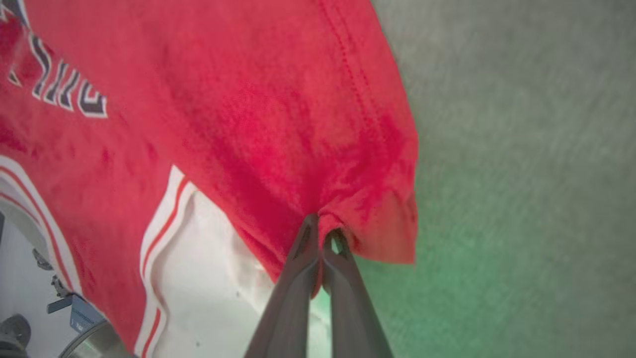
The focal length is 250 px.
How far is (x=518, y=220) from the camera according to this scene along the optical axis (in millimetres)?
103

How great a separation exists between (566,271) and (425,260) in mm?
56

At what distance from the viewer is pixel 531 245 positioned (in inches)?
4.01

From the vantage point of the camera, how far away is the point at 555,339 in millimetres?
100

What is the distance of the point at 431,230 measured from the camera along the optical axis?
112mm

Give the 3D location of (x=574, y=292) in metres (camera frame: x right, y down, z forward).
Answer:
(0.107, 0.047, 0.098)

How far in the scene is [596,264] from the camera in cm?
9.6

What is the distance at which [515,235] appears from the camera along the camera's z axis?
0.340ft

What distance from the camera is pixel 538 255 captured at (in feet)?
0.332

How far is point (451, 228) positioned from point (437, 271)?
0.021m

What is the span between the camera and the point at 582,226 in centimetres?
9.6

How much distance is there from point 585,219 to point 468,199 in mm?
45

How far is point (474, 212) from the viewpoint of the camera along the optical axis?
0.351 ft

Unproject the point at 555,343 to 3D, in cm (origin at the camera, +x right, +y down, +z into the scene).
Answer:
(10.2, 7.0, 10.0)

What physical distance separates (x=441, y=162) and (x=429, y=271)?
0.163ft

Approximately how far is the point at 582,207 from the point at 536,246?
2.4 centimetres

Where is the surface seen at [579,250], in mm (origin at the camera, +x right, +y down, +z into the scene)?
(107, 29, 97)
